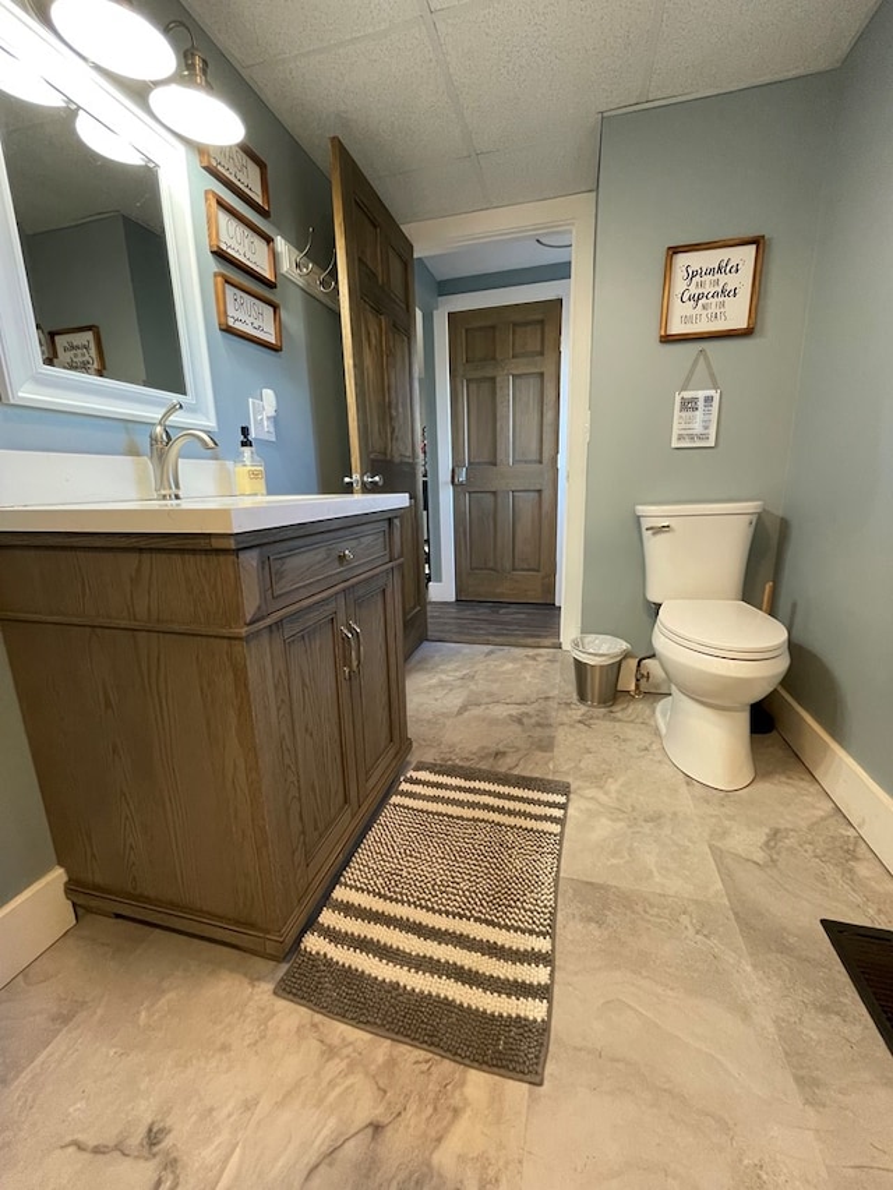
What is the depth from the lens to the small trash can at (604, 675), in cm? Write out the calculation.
Edges: (600, 634), (600, 708)
Real span across the line of sight ≈ 30.3 cm
Apparent span = 708 − 634 = 74 px
Focal length ≈ 470 px
Depth = focal length × real span ÷ apparent span = 470 × 30.3 ÷ 74 = 192.4 cm
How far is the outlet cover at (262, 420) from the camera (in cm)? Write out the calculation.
Edges: (259, 398), (259, 441)
Real span across the line of sight ≈ 14.7 cm
Apparent span = 441 − 398 = 43 px
Depth = focal length × real span ÷ apparent span = 470 × 14.7 ÷ 43 = 160.7 cm
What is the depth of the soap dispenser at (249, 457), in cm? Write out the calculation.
Edges: (246, 425), (250, 496)
Real span across the line of sight ≈ 21.4 cm
Apparent span = √((250 − 246)² + (496 − 425)²) = 71 px
Depth = focal length × real span ÷ apparent span = 470 × 21.4 ÷ 71 = 141.7 cm
